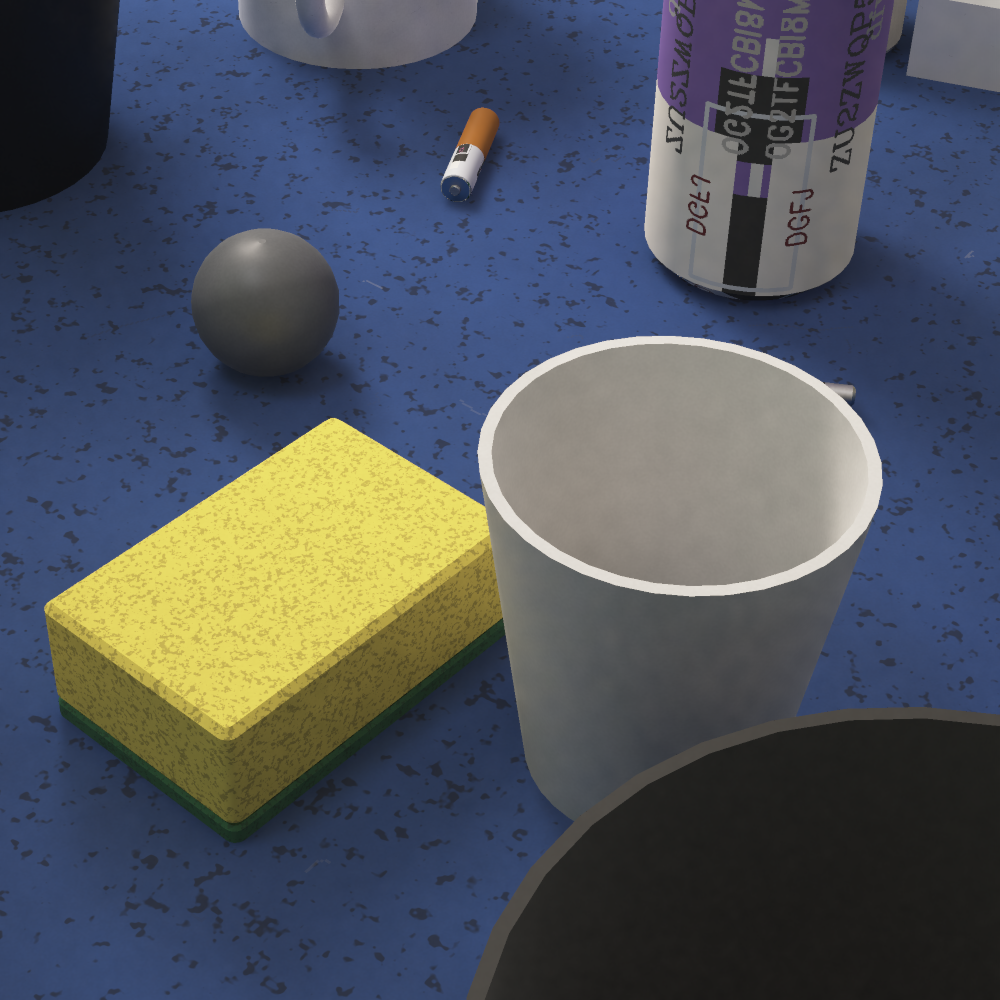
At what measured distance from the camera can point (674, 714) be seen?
465 millimetres

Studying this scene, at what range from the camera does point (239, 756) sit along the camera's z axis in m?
0.482

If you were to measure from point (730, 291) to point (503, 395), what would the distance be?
0.197 meters

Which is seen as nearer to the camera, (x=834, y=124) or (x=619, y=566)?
(x=619, y=566)

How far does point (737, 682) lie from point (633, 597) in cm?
3.8

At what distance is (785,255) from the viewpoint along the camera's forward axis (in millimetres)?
652

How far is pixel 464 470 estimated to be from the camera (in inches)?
23.80

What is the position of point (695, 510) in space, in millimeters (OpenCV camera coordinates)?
(47, 3, 520)

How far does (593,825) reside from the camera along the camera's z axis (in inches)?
15.16

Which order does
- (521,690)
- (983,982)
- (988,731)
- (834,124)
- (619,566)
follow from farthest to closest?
(834,124), (619,566), (521,690), (983,982), (988,731)

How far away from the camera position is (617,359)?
1.632 feet

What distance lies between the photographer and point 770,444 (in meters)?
0.502

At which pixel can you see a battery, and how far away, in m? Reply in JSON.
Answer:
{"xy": [470, 155], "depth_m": 0.710}

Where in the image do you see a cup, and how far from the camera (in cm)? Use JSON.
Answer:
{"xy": [672, 509], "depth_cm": 52.1}

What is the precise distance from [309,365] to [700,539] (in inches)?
6.43

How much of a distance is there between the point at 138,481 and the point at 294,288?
2.74 inches

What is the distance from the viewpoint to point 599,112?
75.2 cm

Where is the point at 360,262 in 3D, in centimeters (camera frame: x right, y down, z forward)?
(-4.4, -7.5, 68.0)

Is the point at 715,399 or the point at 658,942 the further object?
the point at 715,399
